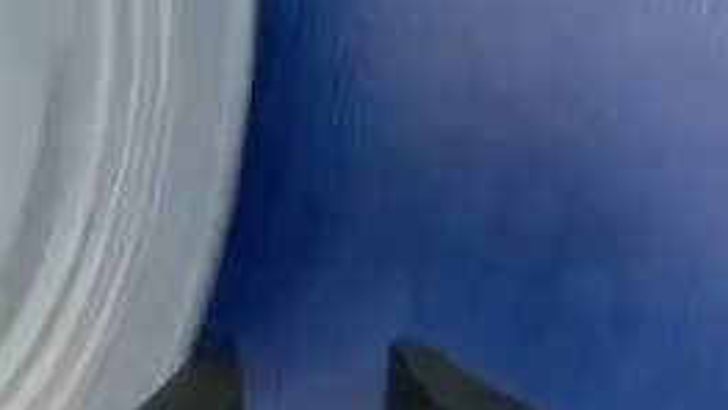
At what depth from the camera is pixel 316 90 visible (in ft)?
0.42

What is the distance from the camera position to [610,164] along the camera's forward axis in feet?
0.40

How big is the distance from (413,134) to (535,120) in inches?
0.63

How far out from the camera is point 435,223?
12.7cm

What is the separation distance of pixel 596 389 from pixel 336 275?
0.04m

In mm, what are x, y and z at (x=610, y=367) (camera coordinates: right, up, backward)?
(32, -21, -125)

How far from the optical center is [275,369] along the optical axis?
13.0cm

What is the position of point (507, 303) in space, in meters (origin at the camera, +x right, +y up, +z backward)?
(0.019, -0.013, -0.126)

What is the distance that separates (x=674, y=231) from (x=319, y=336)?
49 millimetres

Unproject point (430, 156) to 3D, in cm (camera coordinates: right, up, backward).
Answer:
(0.9, 0.7, -12.7)

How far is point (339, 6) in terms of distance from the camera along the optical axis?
0.13m

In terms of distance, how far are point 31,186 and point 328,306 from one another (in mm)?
45

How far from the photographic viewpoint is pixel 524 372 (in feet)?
0.42

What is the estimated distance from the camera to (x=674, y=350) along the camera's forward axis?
0.12 metres

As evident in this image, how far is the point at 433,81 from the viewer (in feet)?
0.41

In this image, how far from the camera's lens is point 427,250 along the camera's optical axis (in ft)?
0.42

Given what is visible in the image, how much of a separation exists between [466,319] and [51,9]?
7.2 centimetres
